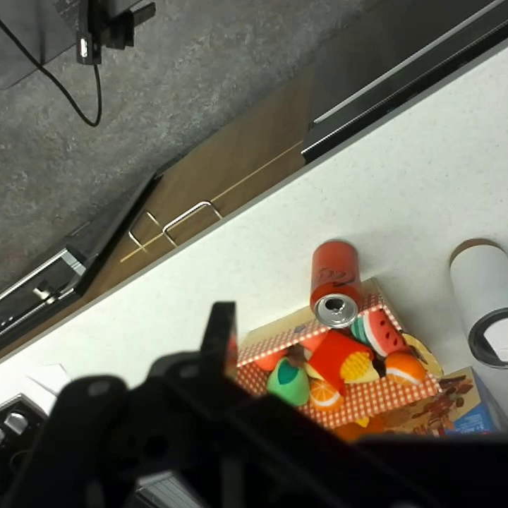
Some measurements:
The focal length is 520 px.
The distance from the camera to the red can at [336, 274] is 0.68 m.
The true width of the red can at [336, 274] is 0.06 m.
